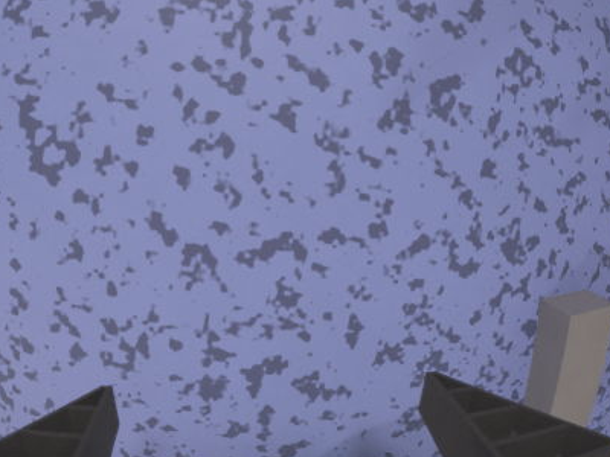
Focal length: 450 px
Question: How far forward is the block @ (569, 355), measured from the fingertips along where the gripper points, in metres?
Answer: 0.050 metres

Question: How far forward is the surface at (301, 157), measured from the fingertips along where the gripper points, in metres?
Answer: 0.079 metres

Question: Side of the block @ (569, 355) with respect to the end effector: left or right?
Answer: Right

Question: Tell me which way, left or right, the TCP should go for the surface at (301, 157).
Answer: Right

